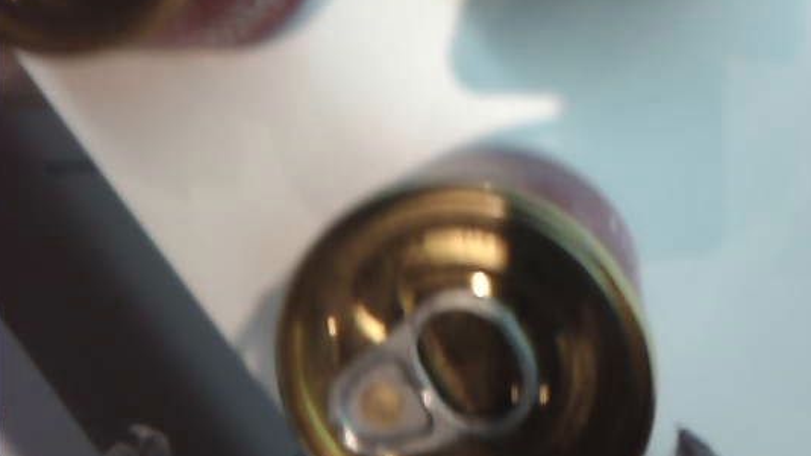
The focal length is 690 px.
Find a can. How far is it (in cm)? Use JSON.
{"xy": [467, 373], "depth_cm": 9.7}
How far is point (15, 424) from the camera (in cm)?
18.0
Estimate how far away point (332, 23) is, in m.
0.13
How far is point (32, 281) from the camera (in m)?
0.15
